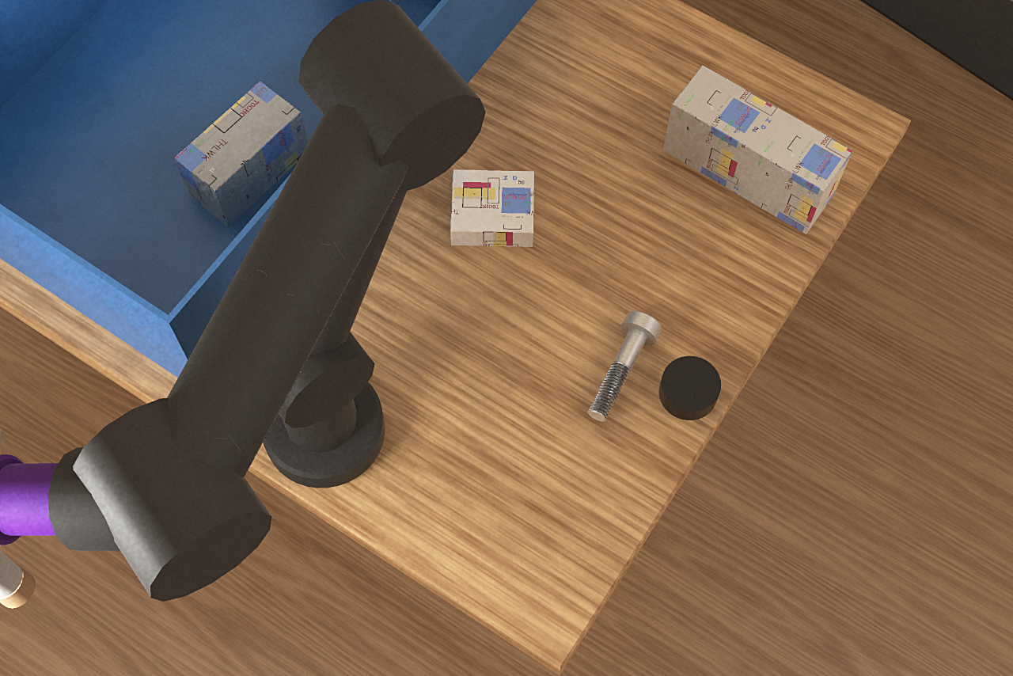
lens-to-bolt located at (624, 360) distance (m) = 1.3
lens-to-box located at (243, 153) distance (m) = 1.4
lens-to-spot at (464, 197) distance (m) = 1.4
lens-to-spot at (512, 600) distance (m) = 1.3
